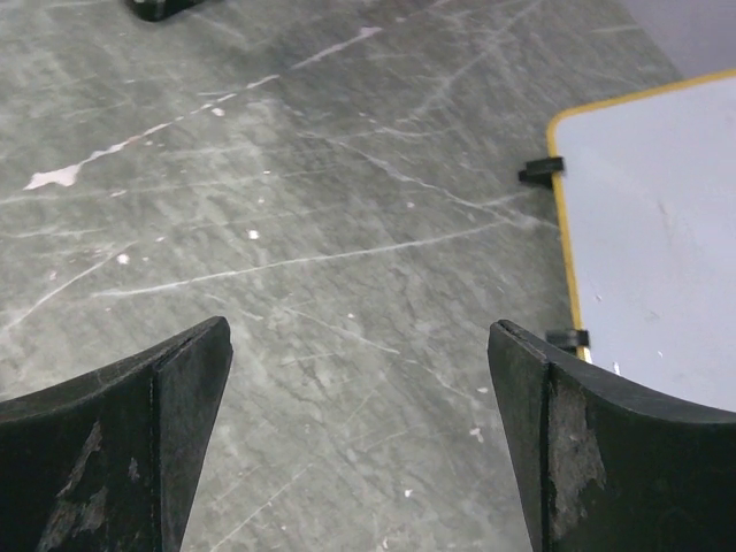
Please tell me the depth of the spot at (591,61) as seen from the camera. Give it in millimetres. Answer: I'd say 465 millimetres.
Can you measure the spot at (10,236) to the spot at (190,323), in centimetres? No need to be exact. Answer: Around 14 centimetres.
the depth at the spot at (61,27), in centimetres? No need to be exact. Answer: 37 centimetres.
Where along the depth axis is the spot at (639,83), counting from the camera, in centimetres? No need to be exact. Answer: Approximately 47 centimetres.
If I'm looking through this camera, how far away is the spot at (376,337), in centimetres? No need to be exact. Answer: It's roughly 35 centimetres from the lens.
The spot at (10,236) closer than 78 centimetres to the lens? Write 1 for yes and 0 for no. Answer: 1
